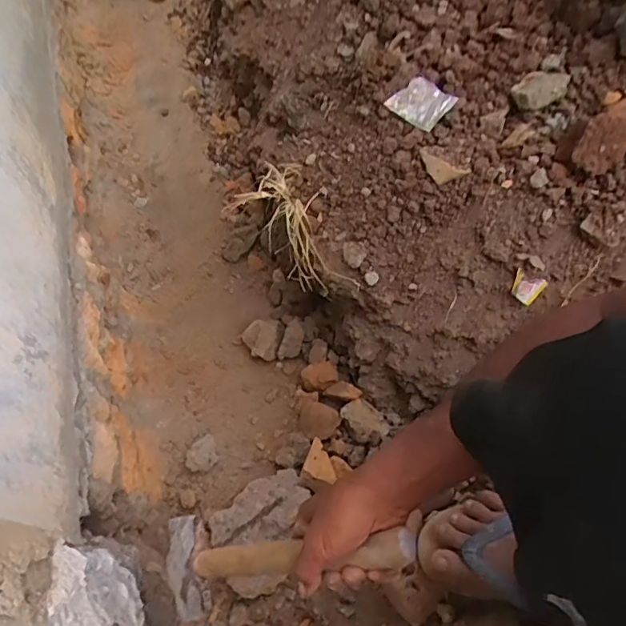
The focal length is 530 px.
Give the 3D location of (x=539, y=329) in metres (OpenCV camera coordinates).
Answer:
(0.181, 0.013, 0.421)

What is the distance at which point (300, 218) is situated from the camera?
715 millimetres

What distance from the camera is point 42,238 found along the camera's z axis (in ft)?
2.042

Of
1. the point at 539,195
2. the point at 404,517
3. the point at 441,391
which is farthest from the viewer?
the point at 441,391

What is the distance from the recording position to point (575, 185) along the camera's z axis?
57.8cm

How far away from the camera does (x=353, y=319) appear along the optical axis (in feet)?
2.404

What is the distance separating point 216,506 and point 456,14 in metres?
0.782

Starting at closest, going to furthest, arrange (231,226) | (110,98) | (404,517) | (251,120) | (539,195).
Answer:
1. (404,517)
2. (539,195)
3. (231,226)
4. (251,120)
5. (110,98)

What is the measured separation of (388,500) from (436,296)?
295 mm

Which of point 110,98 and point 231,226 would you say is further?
point 110,98

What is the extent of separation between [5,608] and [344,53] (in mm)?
819

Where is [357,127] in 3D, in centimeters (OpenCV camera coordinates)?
(6.2, -25.7, 73.0)

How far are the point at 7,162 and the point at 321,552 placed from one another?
0.536 metres

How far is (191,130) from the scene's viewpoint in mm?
1169

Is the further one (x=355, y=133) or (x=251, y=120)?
(x=251, y=120)

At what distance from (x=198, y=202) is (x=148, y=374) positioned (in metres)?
0.381

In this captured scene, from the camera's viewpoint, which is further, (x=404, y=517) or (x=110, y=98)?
(x=110, y=98)

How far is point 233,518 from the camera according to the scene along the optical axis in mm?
692

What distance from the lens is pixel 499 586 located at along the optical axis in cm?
57.0

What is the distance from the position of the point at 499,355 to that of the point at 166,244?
2.366 feet

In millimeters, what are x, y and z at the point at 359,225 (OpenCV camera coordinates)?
(61, -114, 683)

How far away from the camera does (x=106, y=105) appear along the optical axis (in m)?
1.197

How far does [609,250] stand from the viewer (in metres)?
0.574
